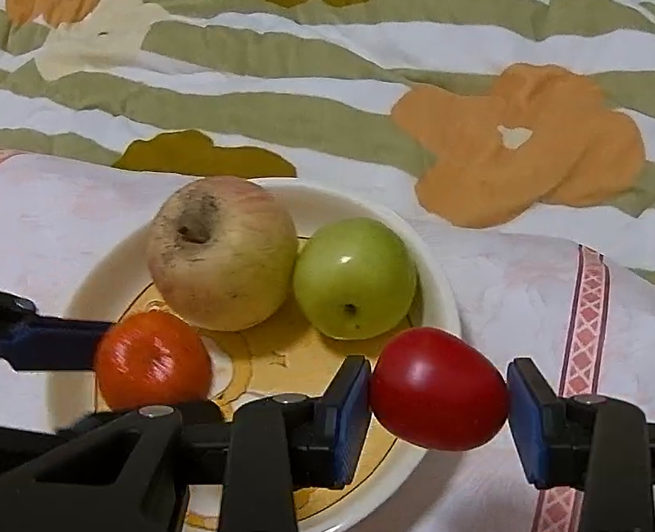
From the viewpoint of this photo, the quilt at pixel (x=508, y=52) is 0.694 meters away.
The big reddish-yellow apple at pixel (x=223, y=252) is more remote from the camera than the red tomato at pixel (x=438, y=386) by 0.131 meters.
A string stretched from the quilt at pixel (x=508, y=52) to the orange tangerine at pixel (x=153, y=361) would measure 0.647 meters.
Relative to the camera, the orange tangerine at pixel (x=153, y=361) sits at a depth of 0.184 meters.
Measured from the camera, the farther of point (x=153, y=75) and the green apple at pixel (x=353, y=276) is point (x=153, y=75).
Comparing how far point (x=416, y=270) and point (x=511, y=8) are from the camera, the nearer is point (x=416, y=270).
Taking depth into account, the red tomato at pixel (x=438, y=386) and the cream plate at pixel (x=433, y=288) are 0.140 meters apart.
Between the big reddish-yellow apple at pixel (x=223, y=252) and the green apple at pixel (x=353, y=276), the distance is 0.057 meters.
